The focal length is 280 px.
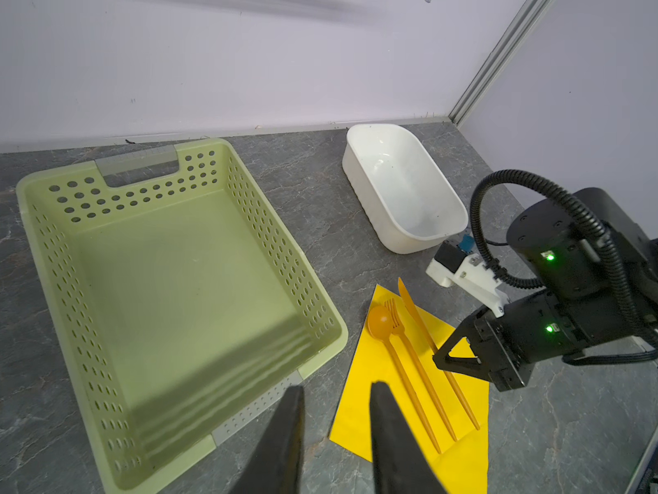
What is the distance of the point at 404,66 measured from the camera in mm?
601

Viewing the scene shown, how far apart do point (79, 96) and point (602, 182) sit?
0.955 m

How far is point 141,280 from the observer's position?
0.332m

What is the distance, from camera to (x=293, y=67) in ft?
1.605

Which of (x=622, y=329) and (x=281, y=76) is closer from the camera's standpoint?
(x=622, y=329)

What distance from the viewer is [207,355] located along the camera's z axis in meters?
0.314

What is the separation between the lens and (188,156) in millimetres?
354

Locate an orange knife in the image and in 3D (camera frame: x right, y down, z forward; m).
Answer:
(412, 308), at (0.128, 0.087, 0.423)

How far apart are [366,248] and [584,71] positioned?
0.601 metres

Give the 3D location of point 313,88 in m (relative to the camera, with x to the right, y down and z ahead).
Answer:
(-0.029, -0.290, 0.541)

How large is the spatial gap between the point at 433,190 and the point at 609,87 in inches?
16.47

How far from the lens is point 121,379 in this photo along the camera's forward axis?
0.283 m

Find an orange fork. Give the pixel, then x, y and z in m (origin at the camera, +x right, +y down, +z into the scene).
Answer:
(423, 376), at (0.128, 0.161, 0.373)

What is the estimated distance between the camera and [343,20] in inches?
18.39

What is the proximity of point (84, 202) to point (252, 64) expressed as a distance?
31.0 cm

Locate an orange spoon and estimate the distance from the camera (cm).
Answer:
(379, 322), 37.8 cm

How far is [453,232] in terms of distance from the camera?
0.449 meters

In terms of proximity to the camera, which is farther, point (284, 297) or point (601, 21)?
point (601, 21)

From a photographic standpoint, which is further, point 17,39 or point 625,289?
point 17,39

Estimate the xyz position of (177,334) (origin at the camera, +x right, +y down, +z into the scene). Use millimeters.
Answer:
(-171, 91, 316)
